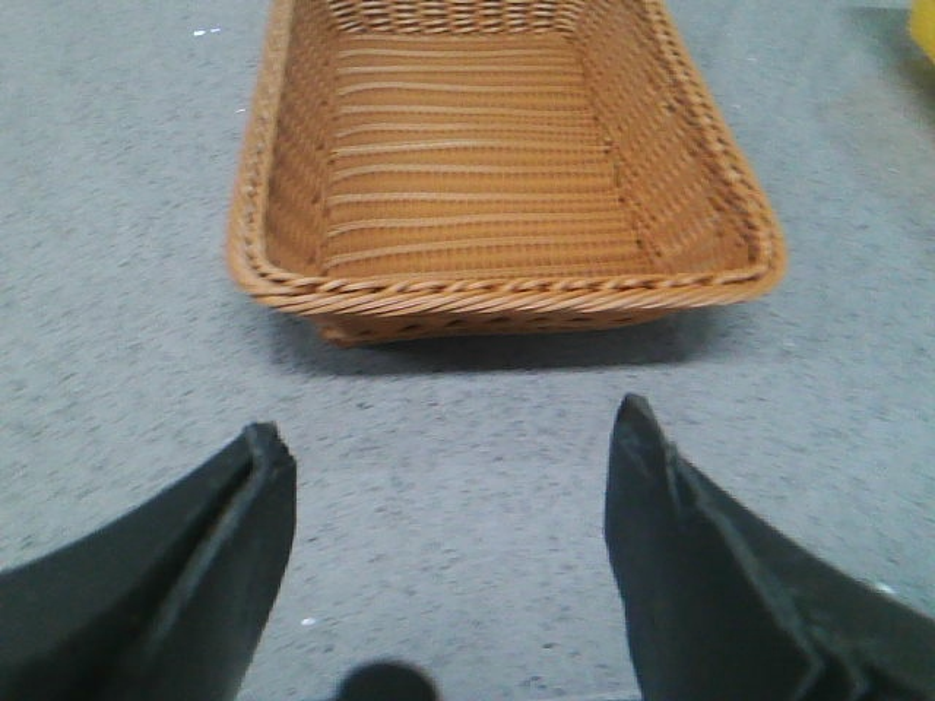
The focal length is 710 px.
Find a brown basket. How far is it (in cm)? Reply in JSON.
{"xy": [465, 167], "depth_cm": 42.6}
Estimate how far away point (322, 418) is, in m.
0.32
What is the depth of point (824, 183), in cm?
46.1
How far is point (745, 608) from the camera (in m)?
0.08
